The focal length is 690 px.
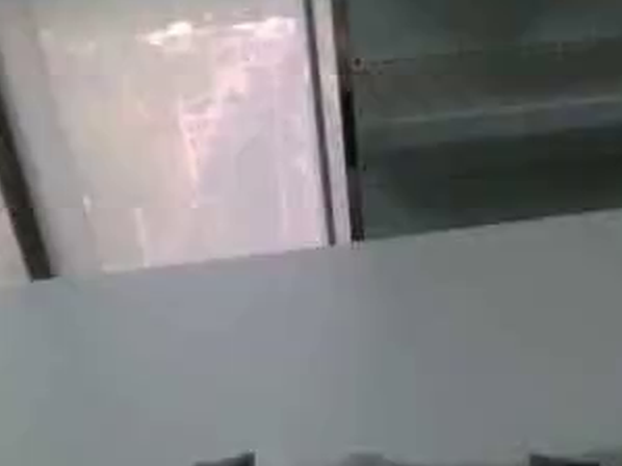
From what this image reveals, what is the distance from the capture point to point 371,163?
4.530ft

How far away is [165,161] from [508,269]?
1302mm

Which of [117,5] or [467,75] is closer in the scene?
[467,75]

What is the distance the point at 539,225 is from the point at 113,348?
268 mm

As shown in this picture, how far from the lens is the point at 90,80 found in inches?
60.34

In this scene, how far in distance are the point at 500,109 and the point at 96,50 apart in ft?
3.01

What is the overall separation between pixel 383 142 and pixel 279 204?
0.70 m

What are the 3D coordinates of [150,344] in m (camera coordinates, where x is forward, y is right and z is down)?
(0.350, -0.081, 0.057)

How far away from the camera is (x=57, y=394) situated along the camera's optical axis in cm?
31.7

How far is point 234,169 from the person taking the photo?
1604mm

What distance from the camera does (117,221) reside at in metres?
1.65

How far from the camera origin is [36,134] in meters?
1.57

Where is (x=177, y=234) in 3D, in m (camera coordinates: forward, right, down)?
(1.658, -0.313, 0.006)

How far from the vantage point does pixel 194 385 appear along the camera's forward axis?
12.29 inches

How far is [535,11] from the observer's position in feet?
4.25

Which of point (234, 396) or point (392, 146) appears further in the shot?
point (392, 146)

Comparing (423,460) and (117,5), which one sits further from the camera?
(117,5)

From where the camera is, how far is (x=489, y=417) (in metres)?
0.27

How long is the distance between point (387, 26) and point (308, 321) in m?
1.03

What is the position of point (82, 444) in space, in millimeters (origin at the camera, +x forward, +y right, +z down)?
(281, -94, 87)

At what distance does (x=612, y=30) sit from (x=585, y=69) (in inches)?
10.08

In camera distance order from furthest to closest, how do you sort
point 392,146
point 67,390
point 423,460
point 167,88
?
point 167,88 > point 392,146 > point 67,390 > point 423,460

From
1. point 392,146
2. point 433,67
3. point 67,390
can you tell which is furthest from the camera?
point 433,67
